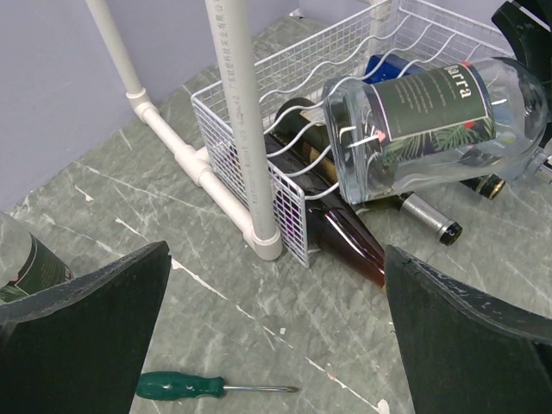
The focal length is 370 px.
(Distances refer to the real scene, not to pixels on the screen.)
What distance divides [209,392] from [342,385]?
133 mm

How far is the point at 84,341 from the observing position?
3.60 inches

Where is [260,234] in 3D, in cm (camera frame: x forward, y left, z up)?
(41.7, 1.6, -3.0)

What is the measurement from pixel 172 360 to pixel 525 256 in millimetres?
425

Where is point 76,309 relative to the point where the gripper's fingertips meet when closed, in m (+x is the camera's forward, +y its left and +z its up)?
(-0.062, 0.046, -0.005)

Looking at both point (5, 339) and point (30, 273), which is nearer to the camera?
point (5, 339)

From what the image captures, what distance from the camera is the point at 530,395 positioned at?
5.8cm

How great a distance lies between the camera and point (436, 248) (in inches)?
17.75

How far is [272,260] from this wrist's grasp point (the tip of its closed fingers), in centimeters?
32.0

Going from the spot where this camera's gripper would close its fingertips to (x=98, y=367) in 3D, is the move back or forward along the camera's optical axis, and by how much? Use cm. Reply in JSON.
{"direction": "back", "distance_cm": 5.2}

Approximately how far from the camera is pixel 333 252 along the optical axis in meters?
0.417

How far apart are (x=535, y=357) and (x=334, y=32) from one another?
0.538 metres

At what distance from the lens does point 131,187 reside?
1.865ft

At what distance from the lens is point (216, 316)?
16.88 inches

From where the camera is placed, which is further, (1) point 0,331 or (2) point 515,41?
(2) point 515,41

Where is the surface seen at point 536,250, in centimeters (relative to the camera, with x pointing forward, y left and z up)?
(43.5, -31.5, -5.3)

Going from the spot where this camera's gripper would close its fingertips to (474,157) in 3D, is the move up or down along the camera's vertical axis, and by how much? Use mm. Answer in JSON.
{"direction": "up", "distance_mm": 56}

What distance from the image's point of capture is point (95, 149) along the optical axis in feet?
2.072

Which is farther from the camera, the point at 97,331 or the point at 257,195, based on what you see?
the point at 257,195

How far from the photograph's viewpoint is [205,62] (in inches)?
29.43

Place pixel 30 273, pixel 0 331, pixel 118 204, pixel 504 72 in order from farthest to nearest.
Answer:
pixel 118 204, pixel 30 273, pixel 504 72, pixel 0 331

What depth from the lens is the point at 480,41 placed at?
48.3cm

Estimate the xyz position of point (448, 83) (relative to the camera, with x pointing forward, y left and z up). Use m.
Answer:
(0.265, -0.125, 0.090)

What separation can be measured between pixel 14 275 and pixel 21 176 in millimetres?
273

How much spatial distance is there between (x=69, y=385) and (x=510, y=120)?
0.302m

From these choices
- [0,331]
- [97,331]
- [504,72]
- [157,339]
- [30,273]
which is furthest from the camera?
[157,339]

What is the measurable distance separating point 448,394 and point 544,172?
1.567 feet
